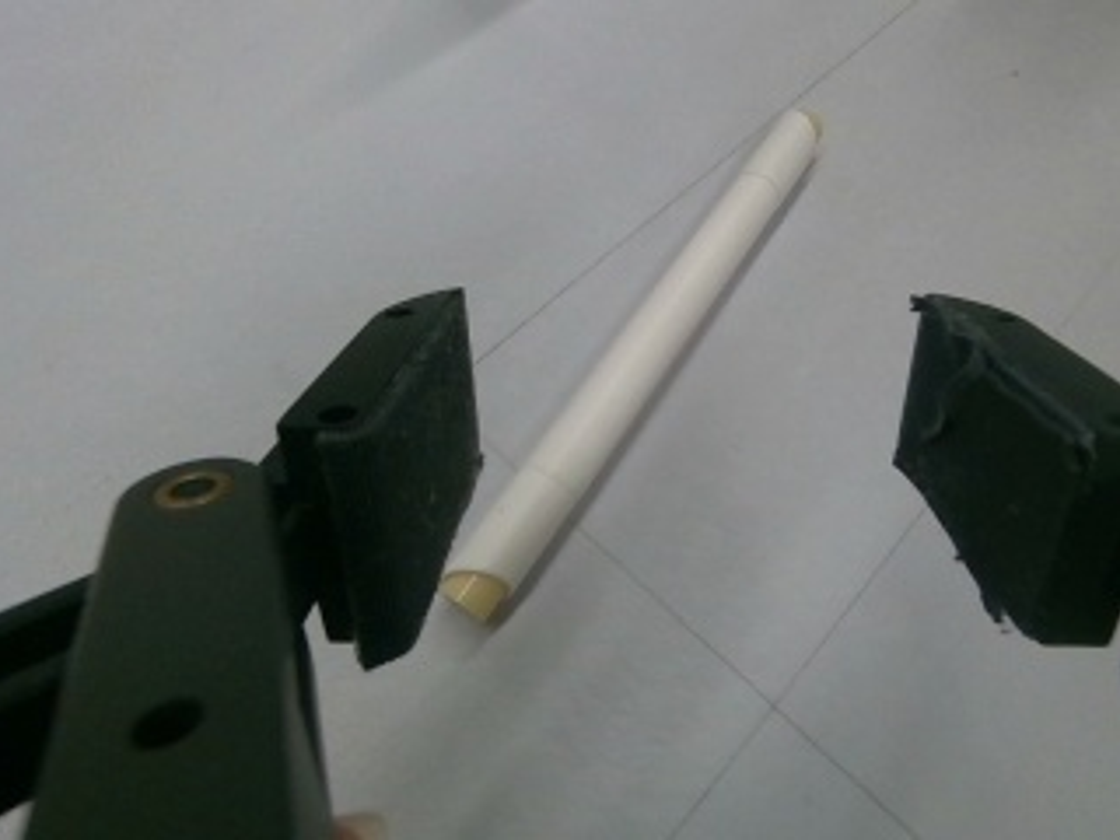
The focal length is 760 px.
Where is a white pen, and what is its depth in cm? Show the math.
Pixel: (652, 351)
Edge pixels: (613, 344), (658, 377)
Size in the image = √((658 − 613)² + (377 − 344)²) = 56 px
Actual size ≈ 1.2 cm
Depth = focal length × actual size / size in the image = 760 × 1.2 / 56 = 16.3 cm
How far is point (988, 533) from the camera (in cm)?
9.2
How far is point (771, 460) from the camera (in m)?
0.162
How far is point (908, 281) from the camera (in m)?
0.184
